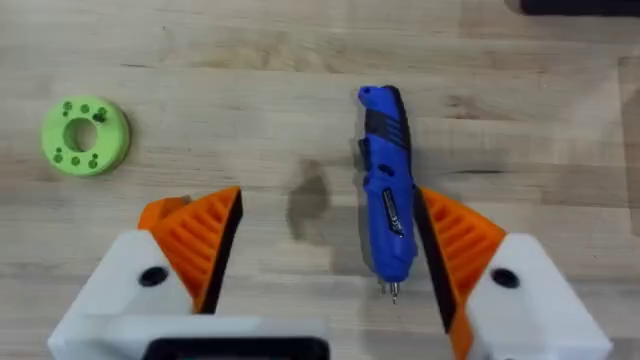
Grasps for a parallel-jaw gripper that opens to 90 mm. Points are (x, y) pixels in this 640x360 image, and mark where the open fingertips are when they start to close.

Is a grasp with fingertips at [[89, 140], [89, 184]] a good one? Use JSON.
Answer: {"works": true}

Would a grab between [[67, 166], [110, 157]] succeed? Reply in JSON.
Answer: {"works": false, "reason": "too_narrow"}

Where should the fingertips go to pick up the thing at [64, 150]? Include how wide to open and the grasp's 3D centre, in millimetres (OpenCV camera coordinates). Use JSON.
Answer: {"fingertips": [[91, 134], [100, 89]], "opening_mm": 52, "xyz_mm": [-259, -71, 414]}

